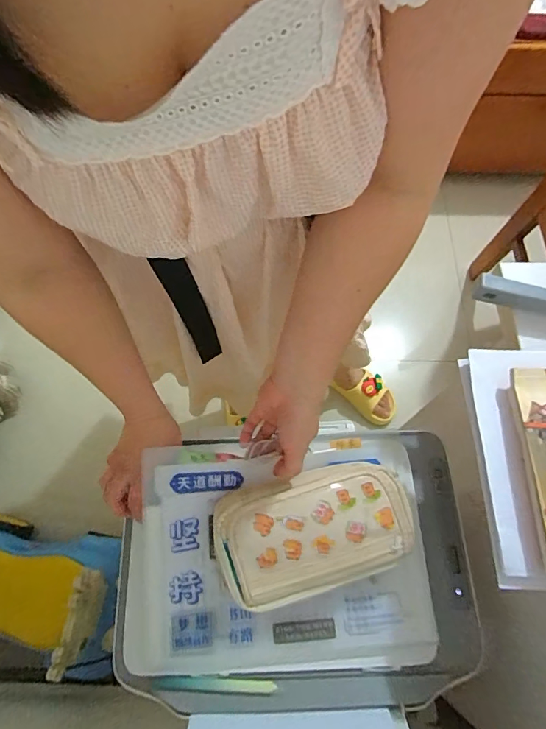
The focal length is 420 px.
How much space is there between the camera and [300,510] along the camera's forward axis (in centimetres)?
44.6

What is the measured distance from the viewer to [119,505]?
49.9 cm

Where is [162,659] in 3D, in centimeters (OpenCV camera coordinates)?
(-12.2, 32.6, 46.2)

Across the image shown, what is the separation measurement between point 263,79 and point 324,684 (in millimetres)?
565

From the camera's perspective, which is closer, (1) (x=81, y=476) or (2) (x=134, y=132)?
(2) (x=134, y=132)

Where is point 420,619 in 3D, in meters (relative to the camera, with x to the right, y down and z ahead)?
(0.164, 0.284, 0.466)

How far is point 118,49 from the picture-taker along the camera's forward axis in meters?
0.196

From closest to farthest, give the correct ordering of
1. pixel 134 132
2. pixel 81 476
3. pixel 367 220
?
pixel 134 132 < pixel 367 220 < pixel 81 476

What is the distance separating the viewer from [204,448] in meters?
0.489

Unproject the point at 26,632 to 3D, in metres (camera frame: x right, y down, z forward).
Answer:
(-0.566, 0.614, 0.961)

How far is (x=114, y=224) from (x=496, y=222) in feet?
4.170

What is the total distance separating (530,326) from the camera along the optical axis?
44.9cm

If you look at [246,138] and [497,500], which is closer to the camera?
[246,138]

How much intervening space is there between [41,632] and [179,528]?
79.6 centimetres

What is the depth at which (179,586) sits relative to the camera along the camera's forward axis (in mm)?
477

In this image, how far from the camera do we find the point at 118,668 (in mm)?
476

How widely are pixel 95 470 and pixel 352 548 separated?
1.052 metres

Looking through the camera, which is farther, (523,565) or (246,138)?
(523,565)

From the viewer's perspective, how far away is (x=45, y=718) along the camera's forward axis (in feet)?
4.595

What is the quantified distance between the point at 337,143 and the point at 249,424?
1.076ft

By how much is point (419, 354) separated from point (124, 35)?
169.9 cm

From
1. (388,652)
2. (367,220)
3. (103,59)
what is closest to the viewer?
(103,59)

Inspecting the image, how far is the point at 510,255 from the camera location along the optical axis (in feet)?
3.814
